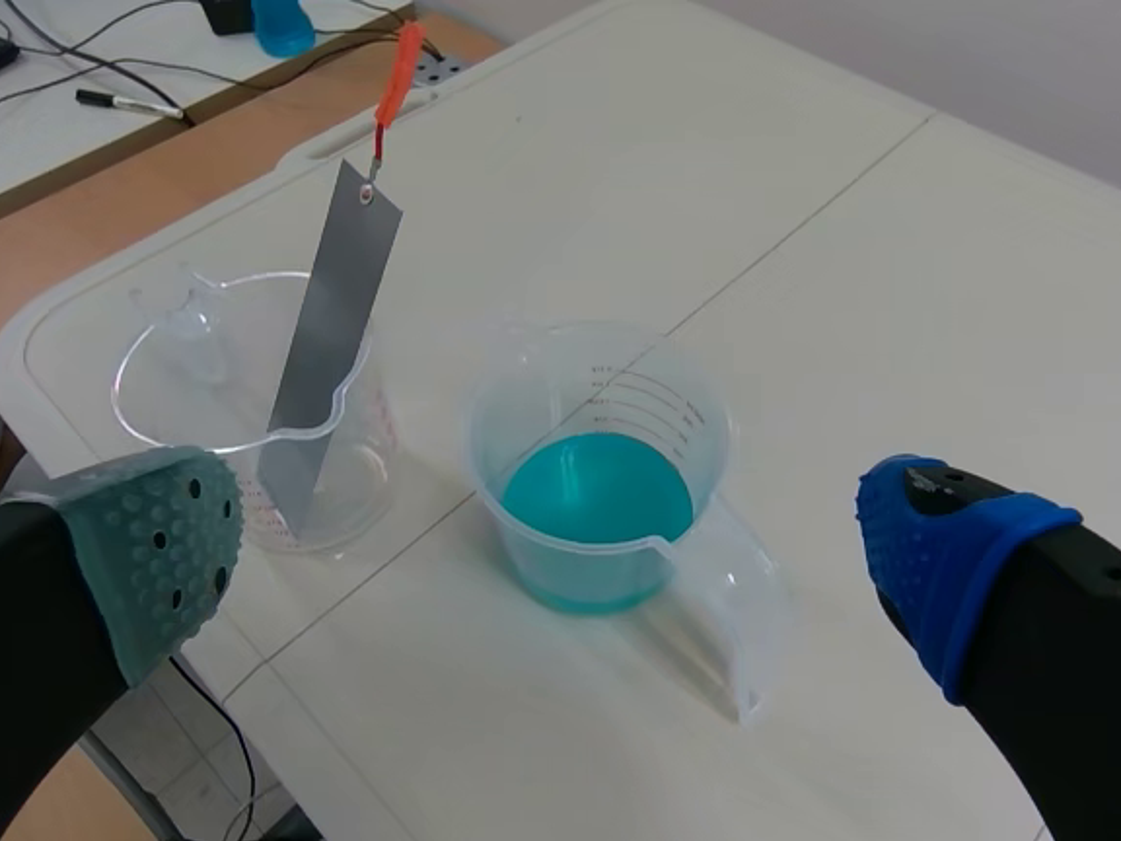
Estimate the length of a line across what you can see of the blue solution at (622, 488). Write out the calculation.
Physical size ≈ 7.5 cm
Edge pixels: (506, 488), (686, 488)
Size in the image = 686 - 506 = 180 px
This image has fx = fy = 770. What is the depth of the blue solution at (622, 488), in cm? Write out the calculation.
Depth = focal length * physical size / size in the image = 770 * 7.5 / 180 = 32.1 cm
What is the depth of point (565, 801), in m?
0.28
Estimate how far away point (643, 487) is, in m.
0.33
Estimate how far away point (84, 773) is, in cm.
48.3
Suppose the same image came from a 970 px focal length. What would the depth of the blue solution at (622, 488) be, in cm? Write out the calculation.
Depth = focal length * physical size / size in the image = 970 * 7.5 / 180 = 40.4 cm
